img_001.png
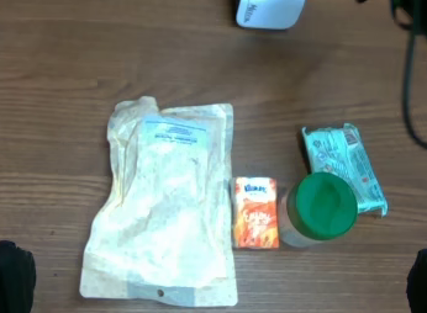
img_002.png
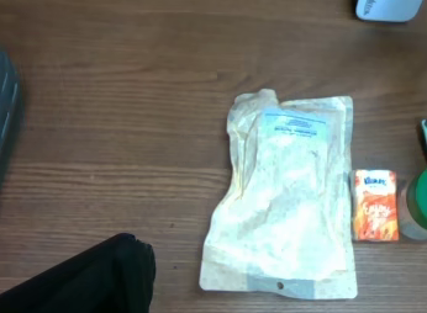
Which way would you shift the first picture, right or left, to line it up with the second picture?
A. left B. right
B.
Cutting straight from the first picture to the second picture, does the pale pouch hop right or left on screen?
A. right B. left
A.
